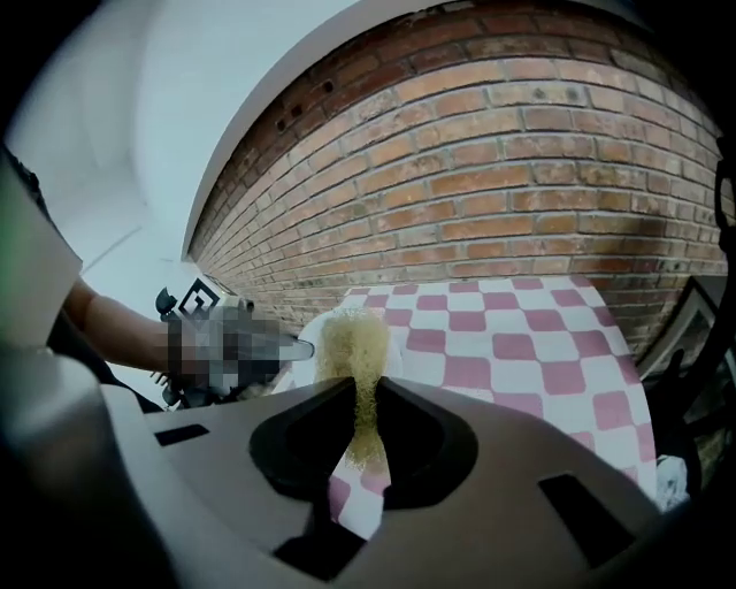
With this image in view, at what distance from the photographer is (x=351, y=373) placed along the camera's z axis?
0.101 meters

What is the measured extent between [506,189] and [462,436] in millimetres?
466

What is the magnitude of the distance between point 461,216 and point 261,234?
832 millimetres

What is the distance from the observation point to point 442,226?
0.413 meters

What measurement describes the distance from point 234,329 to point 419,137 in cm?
49.7

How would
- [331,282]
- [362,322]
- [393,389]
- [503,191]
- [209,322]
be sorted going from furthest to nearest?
[331,282] → [503,191] → [209,322] → [362,322] → [393,389]

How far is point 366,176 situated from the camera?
41.2 cm

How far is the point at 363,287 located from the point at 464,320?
0.389 metres

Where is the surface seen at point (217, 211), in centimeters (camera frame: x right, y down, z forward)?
(-88.3, -48.3, 78.7)

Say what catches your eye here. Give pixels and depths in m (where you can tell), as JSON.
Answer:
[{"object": "sponge", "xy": [352, 352], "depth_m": 0.104}, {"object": "plate", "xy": [305, 366]}]

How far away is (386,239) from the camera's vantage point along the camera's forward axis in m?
0.507

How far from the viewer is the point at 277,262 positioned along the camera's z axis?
0.830 m

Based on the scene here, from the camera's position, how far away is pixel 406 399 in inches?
3.01

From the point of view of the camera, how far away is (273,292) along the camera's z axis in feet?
3.487

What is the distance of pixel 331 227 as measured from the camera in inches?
22.13

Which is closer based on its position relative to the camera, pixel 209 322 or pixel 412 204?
pixel 209 322

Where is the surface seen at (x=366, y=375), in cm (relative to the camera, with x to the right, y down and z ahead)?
(0.0, 5.0, 9.9)

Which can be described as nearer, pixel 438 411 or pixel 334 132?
pixel 438 411
